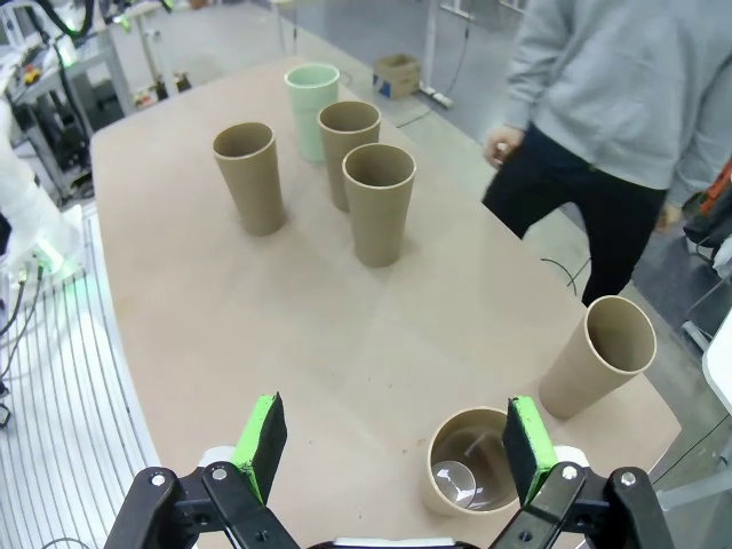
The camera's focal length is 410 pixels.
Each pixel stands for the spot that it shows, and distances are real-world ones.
Measured point to point, the point at (458, 422) and the point at (534, 127) are 65 cm apart.
The estimated distance from the point at (69, 126) to the point at (152, 205) is 213 cm.
The depth of the point at (534, 127) is 74 cm.
